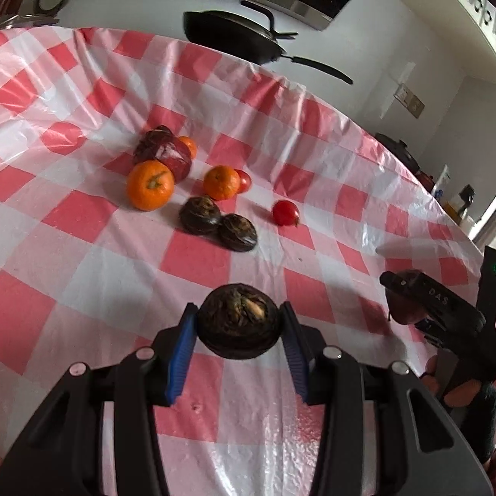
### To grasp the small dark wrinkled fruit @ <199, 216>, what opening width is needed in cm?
3.7 cm

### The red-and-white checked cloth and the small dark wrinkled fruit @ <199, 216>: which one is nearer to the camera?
the red-and-white checked cloth

